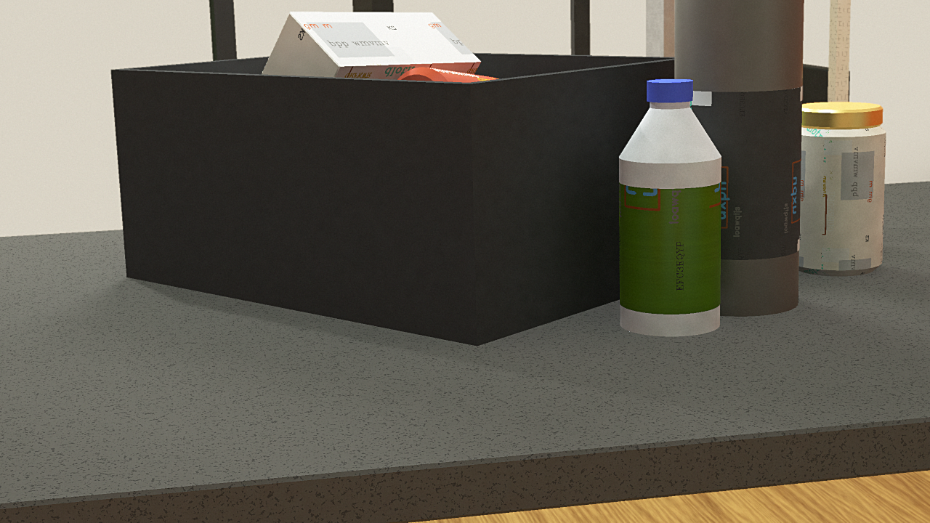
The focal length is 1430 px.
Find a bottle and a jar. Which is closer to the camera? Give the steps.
Bottle: pixel (670, 219), depth ≈ 92.5 cm
Jar: pixel (841, 188), depth ≈ 108.6 cm
Depths: 92.5 < 108.6
Closer: bottle
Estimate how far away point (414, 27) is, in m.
1.150
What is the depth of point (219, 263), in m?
1.094
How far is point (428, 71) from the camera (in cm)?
107.4
